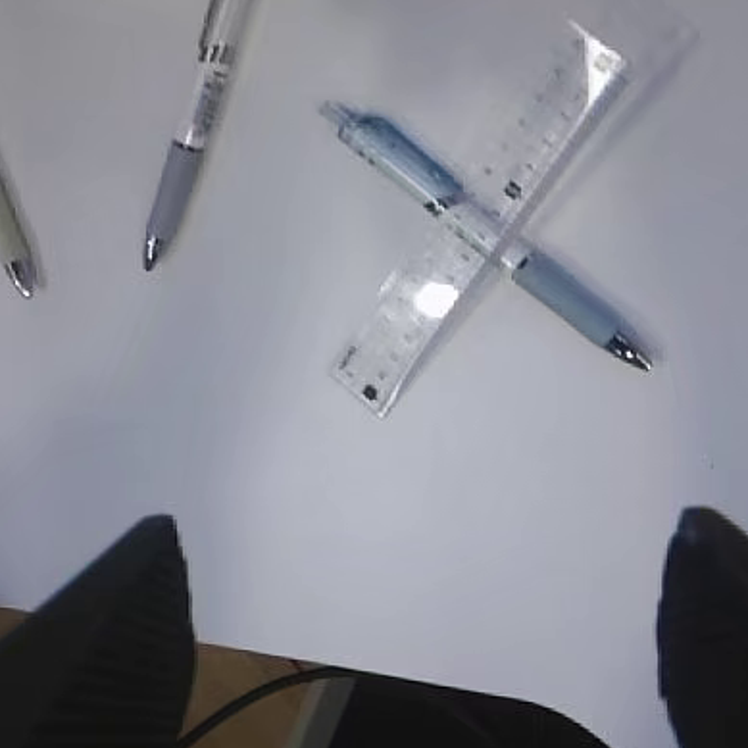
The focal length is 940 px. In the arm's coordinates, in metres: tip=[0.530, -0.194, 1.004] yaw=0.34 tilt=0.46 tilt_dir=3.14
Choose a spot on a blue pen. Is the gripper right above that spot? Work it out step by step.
Blue pen: pixel (370, 135)
Where the gripper would land: (678, 257)
Error right in the image ~ -0.108 m
Error up in the image ~ 0.037 m
Image right, in the arm's axes = (cos(yaw), sin(yaw)) = (cos(0.34), sin(0.34)) = (0.943, 0.333)
Image up, in the arm's axes = (-sin(yaw), cos(yaw)) = (-0.333, 0.943)
Move = error right * image right + error up * image up = -0.108 * (0.943, 0.333) + 0.037 * (-0.333, 0.943) = (-0.114, -0.001) m
Goal = tip + move = (0.530, -0.194) + (-0.114, -0.001) = (0.416, -0.195) m
Distance to move = sqrt((-0.114)**2 + (-0.001)**2) = 0.114 m
Lined up (within 0.02 m)? 0.114 >= 0.02, so no
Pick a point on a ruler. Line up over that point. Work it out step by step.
Ruler: pixel (591, 74)
Where the gripper would land: (678, 257)
Error right in the image ~ -0.028 m
Error up in the image ~ 0.058 m
Image right, in the arm's axes = (cos(yaw), sin(yaw)) = (cos(0.34), sin(0.34)) = (0.943, 0.333)
Image up, in the arm's axes = (-sin(yaw), cos(yaw)) = (-0.333, 0.943)
Move = error right * image right + error up * image up = -0.028 * (0.943, 0.333) + 0.058 * (-0.333, 0.943) = (-0.046, 0.045) m
Goal = tip + move = (0.530, -0.194) + (-0.046, 0.045) = (0.484, -0.149) m
Distance to move = sqrt((-0.046)**2 + 0.045**2) = 0.064 m
Lined up before moving (within 0.02 m)? 0.064 >= 0.02, so no
